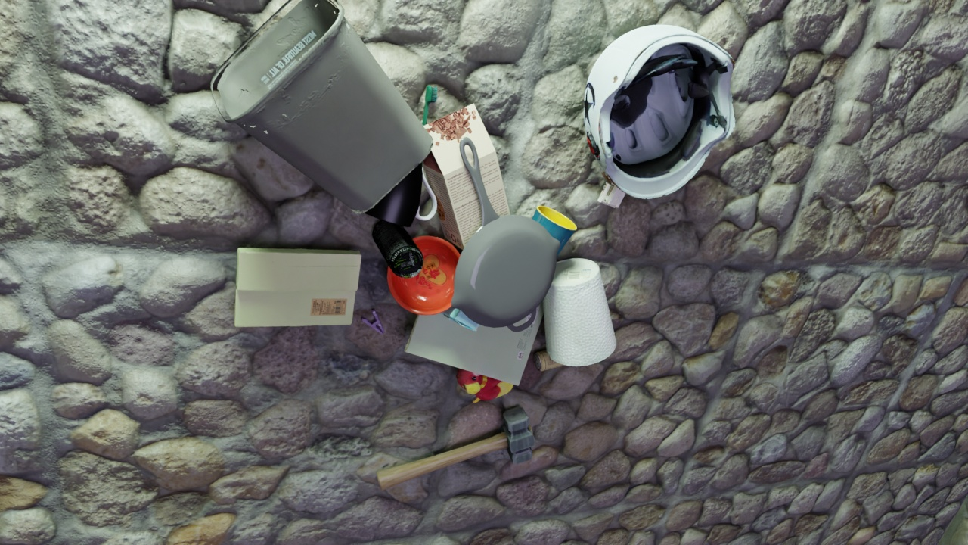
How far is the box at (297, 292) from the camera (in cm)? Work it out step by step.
Opposite edges: (235, 285), (358, 288)
Physical size: about 19.1 cm
Apparent size = sqrt((358 - 235)^2 + (288 - 285)^2) = 123 px
Focal length: about 690 px
Depth = focal length * physical size / apparent size = 690 * 19.1 / 123 = 107.1 cm
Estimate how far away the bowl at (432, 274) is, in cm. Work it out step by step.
Opposite edges: (423, 235), (423, 315)
Physical size: about 13.2 cm
Apparent size = 315 - 235 = 80 px
Depth = focal length * physical size / apparent size = 690 * 13.2 / 80 = 113.8 cm
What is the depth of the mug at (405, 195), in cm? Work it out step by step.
Opposite edges: (366, 214), (422, 164)
Physical size: about 11.5 cm
Apparent size = sqrt((422 - 366)^2 + (214 - 164)^2) = 75 px
Depth = focal length * physical size / apparent size = 690 * 11.5 / 75 = 105.8 cm
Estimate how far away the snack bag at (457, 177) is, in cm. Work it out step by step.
Opposite edges: (428, 123), (462, 247)
Physical size: about 20.3 cm
Apparent size = sqrt((462 - 428)^2 + (247 - 123)^2) = 129 px
Depth = focal length * physical size / apparent size = 690 * 20.3 / 129 = 108.6 cm
